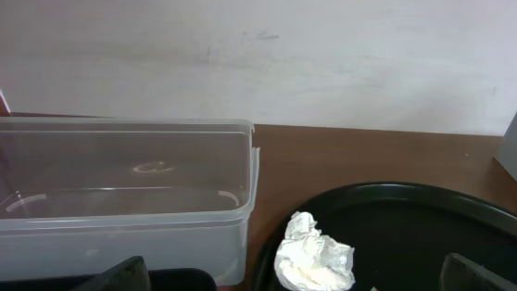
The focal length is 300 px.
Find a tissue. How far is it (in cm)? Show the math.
Position in the image: (313, 258)
Edges: (280, 243), (351, 272)
Size in pixels = sqrt((351 - 280)^2 + (272 - 243)^2) = 77 px
Physical size ≈ 7.6 cm
Depth = focal length * physical size / size in pixels = 300 * 7.6 / 77 = 29.6 cm
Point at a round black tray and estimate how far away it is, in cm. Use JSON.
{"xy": [406, 223], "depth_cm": 38.0}
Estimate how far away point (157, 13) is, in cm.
52.2
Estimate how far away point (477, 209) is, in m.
0.403
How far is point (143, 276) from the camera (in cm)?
9.1
